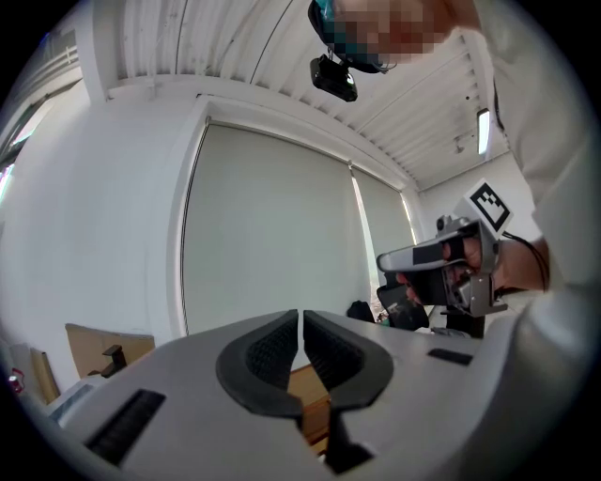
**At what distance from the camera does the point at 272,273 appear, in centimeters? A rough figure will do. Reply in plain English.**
Approximately 98 cm.

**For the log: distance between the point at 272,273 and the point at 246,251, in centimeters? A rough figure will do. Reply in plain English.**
Just about 24 cm.

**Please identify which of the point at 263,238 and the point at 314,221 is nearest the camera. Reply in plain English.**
That's the point at 263,238.

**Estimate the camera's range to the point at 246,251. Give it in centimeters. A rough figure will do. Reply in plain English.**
Looks like 93 cm.

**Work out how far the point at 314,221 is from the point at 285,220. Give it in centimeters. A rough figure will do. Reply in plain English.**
The distance is about 28 cm.

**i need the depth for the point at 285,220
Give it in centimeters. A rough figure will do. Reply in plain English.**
114 cm or so.

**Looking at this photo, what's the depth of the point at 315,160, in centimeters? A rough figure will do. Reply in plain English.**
Depth: 153 cm.

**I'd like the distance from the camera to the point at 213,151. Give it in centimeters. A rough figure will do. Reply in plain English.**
Approximately 96 cm.

